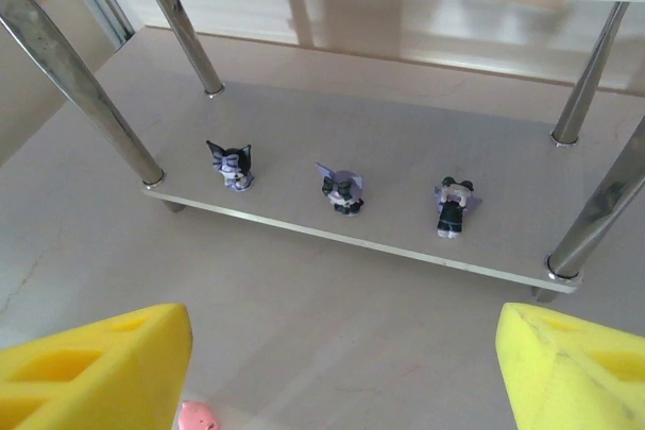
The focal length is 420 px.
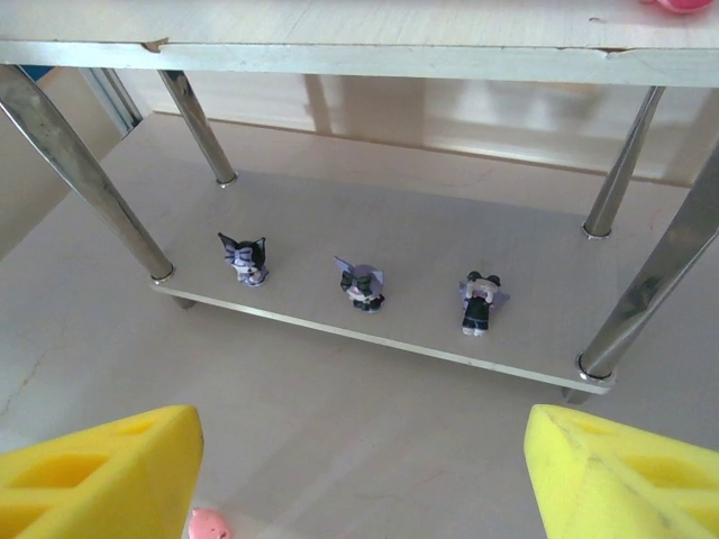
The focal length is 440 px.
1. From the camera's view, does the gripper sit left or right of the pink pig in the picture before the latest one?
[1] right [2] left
1
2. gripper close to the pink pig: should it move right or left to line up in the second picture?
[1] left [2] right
1
